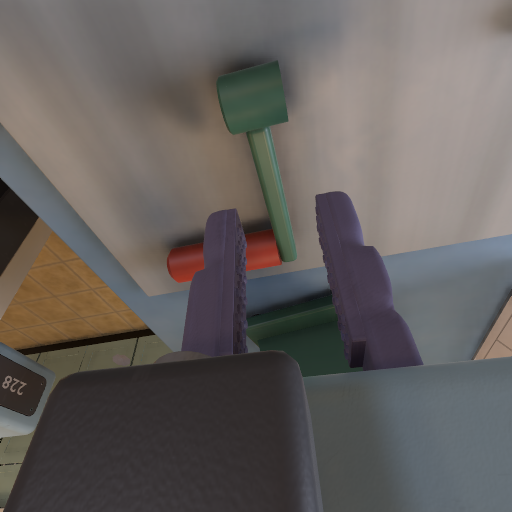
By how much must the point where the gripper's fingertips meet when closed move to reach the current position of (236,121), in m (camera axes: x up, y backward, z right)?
(0.039, -0.004, -0.003)

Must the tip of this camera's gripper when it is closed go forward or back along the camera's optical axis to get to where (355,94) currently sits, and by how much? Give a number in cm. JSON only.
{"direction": "forward", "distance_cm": 1.9}

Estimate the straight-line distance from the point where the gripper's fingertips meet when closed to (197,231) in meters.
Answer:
0.081

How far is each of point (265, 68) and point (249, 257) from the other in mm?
95

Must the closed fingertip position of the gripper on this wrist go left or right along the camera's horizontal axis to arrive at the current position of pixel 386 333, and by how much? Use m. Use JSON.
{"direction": "right", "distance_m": 0.034}

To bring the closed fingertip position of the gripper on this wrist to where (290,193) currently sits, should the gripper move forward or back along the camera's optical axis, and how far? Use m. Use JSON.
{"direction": "forward", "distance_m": 0.056}

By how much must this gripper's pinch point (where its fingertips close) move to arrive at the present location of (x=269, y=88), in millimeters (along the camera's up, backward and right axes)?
(48, 3, 10)

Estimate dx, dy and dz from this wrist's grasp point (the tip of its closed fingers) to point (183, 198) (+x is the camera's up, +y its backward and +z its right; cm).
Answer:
(2.0, -5.7, -3.5)

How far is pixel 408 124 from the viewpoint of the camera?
148 mm

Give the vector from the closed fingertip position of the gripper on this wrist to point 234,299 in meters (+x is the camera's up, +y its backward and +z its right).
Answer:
(-0.024, 0.031, -0.001)

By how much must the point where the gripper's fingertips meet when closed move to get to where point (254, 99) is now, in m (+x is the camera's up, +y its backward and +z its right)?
(0.045, 0.001, 0.004)

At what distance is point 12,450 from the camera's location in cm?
161.7

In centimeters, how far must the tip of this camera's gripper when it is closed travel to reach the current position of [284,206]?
4.7

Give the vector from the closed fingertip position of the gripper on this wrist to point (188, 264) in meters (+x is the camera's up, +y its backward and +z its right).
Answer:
(-0.017, -0.068, -0.035)

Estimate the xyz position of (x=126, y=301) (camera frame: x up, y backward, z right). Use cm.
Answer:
(-3.7, -26.1, -10.5)

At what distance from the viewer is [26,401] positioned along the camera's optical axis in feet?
1.276

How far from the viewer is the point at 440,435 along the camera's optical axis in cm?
4.6

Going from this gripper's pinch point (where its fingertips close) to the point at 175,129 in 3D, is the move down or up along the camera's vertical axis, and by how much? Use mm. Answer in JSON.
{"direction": "up", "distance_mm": 46}
